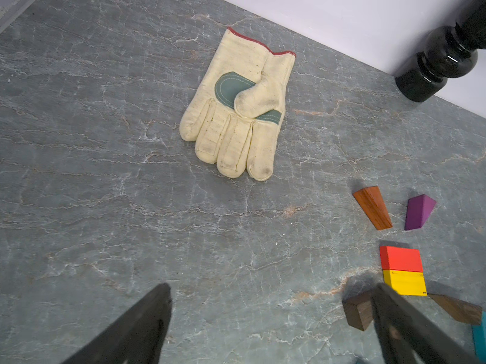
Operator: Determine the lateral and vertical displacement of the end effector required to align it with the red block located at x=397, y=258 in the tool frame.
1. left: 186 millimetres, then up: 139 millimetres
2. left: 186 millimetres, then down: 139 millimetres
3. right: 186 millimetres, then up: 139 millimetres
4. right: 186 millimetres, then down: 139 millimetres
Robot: 4. right: 186 millimetres, then down: 139 millimetres
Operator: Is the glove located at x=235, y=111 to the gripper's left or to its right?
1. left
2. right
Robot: 1. left
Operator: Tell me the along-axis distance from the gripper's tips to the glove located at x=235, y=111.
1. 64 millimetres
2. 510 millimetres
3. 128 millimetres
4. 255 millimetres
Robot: 4. 255 millimetres
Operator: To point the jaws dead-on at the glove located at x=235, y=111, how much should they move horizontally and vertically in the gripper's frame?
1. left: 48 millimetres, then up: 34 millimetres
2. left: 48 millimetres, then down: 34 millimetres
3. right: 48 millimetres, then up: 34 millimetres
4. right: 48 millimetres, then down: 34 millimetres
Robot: 1. left: 48 millimetres, then up: 34 millimetres
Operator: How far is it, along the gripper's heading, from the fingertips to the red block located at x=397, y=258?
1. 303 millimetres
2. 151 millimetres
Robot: 2. 151 millimetres
